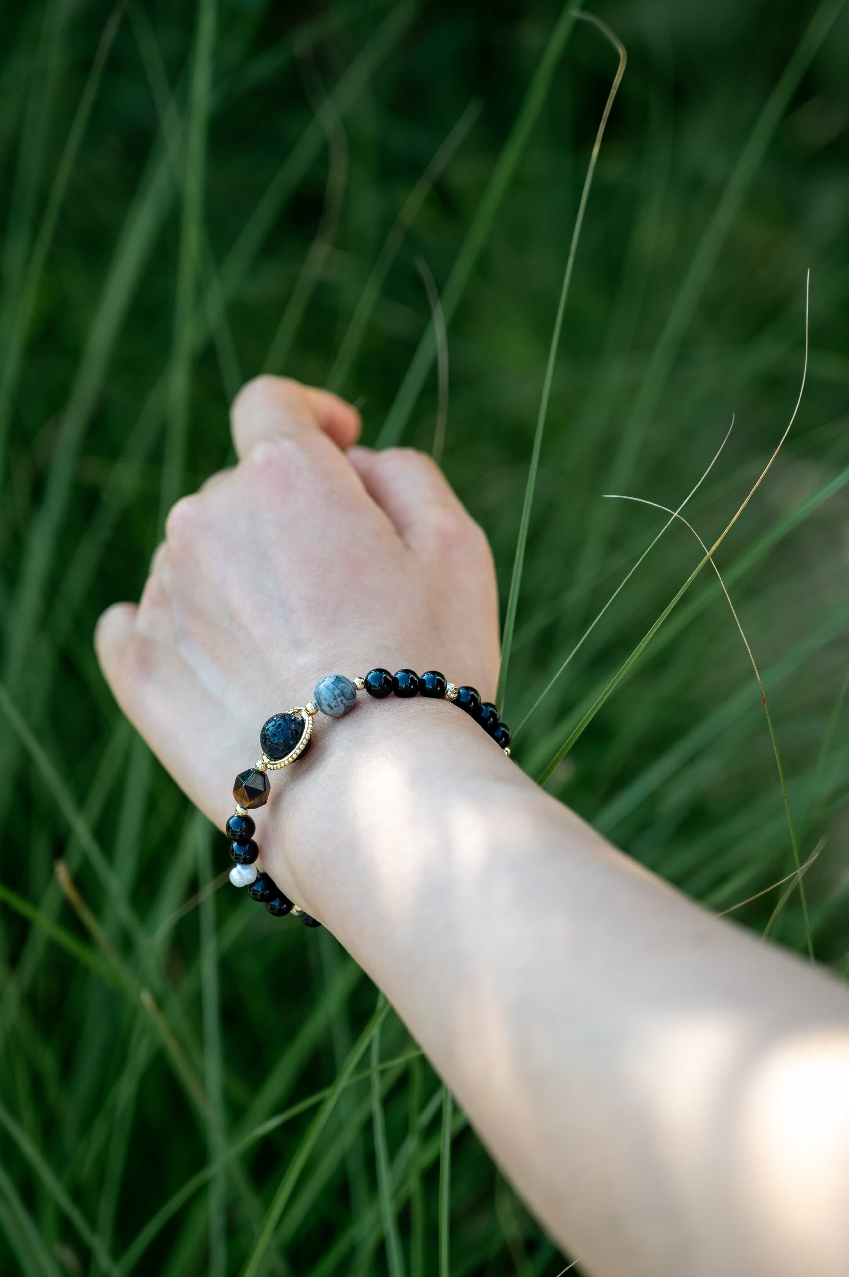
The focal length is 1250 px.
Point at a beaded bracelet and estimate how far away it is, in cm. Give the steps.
Location: (296, 743)
Edges: (230, 848), (434, 669)
Span in the image = sqrt((434 - 230)**2 + (848 - 669)**2) = 271 px
Actual span ~ 5.6 cm
Depth = focal length * actual span / span in the image = 1250 * 5.6 / 271 = 25.8 cm
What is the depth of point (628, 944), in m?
0.187
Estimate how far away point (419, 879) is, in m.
0.210
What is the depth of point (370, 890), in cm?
21.9
